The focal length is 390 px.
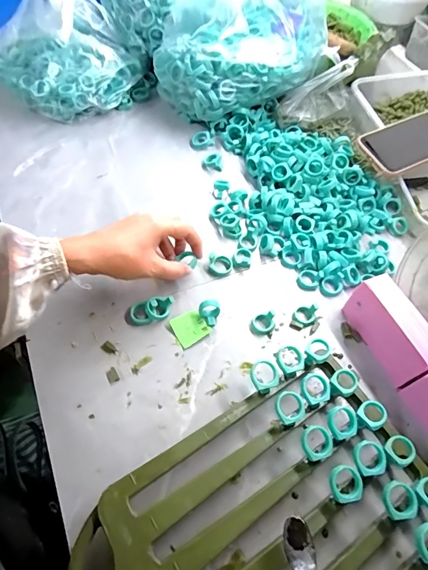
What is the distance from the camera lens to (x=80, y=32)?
1.983ft

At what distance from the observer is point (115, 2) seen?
0.632 metres

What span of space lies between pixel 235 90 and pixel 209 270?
28.6cm

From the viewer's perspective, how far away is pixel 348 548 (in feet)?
1.126

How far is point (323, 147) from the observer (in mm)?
599

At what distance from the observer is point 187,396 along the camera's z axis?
16.25 inches

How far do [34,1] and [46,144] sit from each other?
0.696 feet

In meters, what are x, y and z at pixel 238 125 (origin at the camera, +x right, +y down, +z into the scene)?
(0.038, -0.251, 0.612)

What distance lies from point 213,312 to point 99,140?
1.154ft

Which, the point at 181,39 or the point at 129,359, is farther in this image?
the point at 181,39

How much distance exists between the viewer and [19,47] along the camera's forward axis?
2.016 feet

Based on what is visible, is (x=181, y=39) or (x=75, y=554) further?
(x=181, y=39)

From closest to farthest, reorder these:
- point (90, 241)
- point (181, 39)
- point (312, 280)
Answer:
point (90, 241) < point (312, 280) < point (181, 39)

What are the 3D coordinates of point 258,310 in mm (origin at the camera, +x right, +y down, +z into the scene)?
(54, 32, 479)

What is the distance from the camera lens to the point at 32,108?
0.617 meters

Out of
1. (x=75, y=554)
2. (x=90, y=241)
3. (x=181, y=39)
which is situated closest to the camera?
(x=75, y=554)

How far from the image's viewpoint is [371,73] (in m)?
0.673

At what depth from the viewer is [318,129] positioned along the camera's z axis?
0.633m

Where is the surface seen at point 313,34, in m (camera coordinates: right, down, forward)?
(0.150, -0.380, 0.593)

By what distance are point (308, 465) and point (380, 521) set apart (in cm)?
7.5

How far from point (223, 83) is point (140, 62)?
184mm

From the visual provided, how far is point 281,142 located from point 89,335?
1.257 ft

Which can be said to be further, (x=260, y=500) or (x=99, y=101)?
(x=99, y=101)
